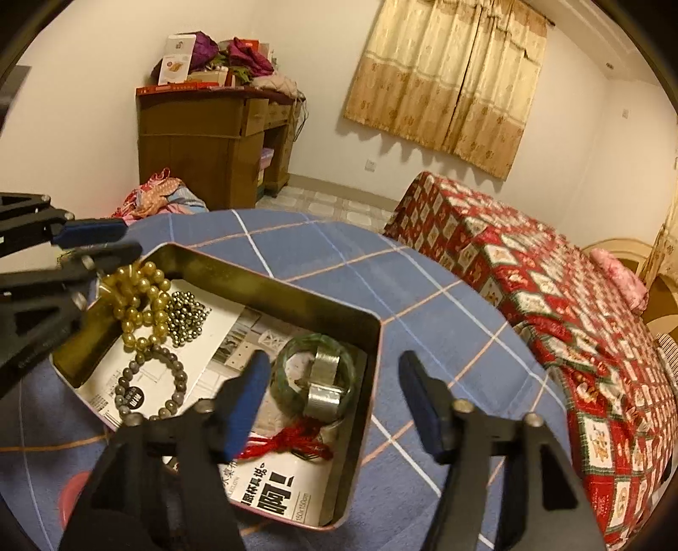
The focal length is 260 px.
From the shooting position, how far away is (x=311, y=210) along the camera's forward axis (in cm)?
187.7

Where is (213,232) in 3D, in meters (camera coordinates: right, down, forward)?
(-0.145, -0.069, 0.293)

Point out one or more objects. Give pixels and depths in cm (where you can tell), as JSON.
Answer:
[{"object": "grey bead bracelet", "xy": [150, 390]}, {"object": "metal tin", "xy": [271, 293], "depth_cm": 20.5}, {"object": "green bangle", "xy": [292, 373]}, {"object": "blue checked cloth", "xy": [423, 297], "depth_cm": 29.7}, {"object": "red quilt", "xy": [571, 297]}, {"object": "dark bead strand", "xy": [186, 318]}]

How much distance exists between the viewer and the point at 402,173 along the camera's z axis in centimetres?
203.9

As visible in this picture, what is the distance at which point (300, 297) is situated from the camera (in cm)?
19.9

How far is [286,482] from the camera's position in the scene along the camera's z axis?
124 millimetres

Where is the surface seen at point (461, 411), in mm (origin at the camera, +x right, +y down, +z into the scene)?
(42, 40, 70)

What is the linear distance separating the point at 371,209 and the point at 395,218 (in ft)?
2.548

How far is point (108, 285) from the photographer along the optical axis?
0.141m

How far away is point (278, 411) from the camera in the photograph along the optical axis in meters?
0.162

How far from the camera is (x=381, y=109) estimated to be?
5.416 feet

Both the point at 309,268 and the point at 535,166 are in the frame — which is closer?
the point at 309,268

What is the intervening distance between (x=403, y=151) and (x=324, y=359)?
2.197 metres

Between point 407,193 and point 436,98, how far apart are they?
1022 mm

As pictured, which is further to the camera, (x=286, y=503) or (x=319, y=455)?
(x=319, y=455)

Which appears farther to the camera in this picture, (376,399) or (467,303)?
(467,303)

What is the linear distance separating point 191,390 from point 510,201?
275.7 cm

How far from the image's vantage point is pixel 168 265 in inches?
8.21
